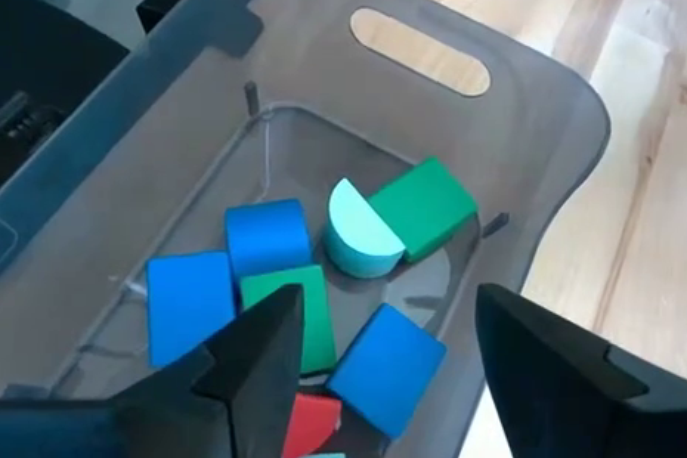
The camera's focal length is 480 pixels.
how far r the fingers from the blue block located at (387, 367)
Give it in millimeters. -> 65 mm
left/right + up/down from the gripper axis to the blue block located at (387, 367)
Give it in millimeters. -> 4 mm right, then 50 mm down
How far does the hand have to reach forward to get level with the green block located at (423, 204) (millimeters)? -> 88 mm
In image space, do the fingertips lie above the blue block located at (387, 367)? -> yes
